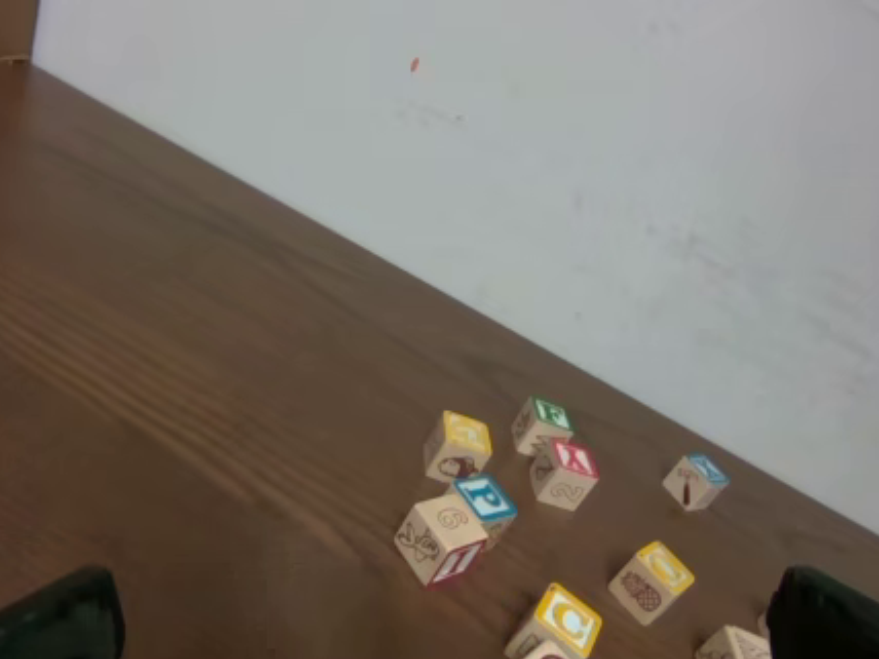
Question: Hey, how would you shift the yellow-faced cube at (456, 452) so it ends up where the plain cube at (442, 534) is? Use the camera's left/right, up/down and forward/back. Use inches. Use signs: + is right and down and forward.
Answer: -0.3, 1.2, -2.8

Question: Based on the image, is the plain cube at (442, 534) less than 1 in across?
Answer: no

Question: Is the yellow-faced cube at (456, 452) thinner than 0.8 in across?
Answer: no

